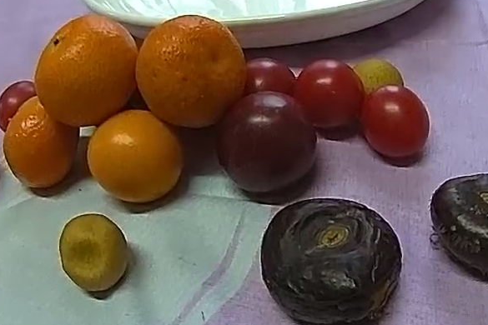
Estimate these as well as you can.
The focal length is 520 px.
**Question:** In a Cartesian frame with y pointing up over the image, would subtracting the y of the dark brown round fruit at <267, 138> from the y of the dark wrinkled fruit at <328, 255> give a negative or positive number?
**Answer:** Negative.

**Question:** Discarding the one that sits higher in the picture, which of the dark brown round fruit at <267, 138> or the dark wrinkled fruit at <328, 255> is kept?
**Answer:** The dark wrinkled fruit.

